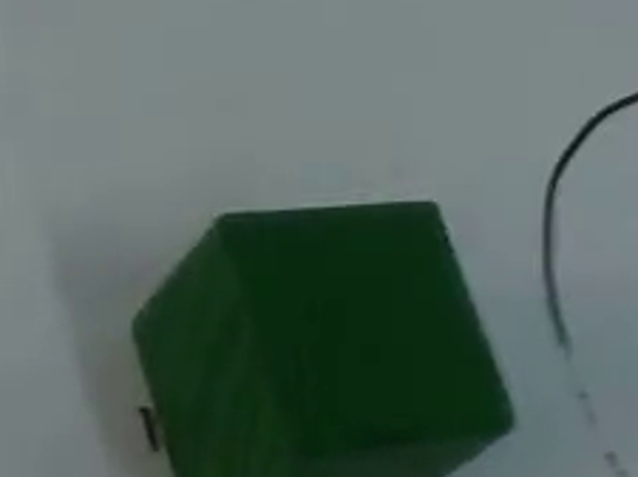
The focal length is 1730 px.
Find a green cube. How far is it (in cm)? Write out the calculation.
Location: (313, 350)
Opposite edges: (155, 404), (474, 313)
Size in pixels = √((474 - 155)² + (404 - 313)²) = 332 px
Physical size ≈ 6.6 cm
Distance = focal length · physical size / size in pixels = 1730 · 6.6 / 332 = 34.4 cm
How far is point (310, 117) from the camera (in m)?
0.413
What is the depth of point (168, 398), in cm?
34.5
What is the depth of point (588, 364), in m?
0.412
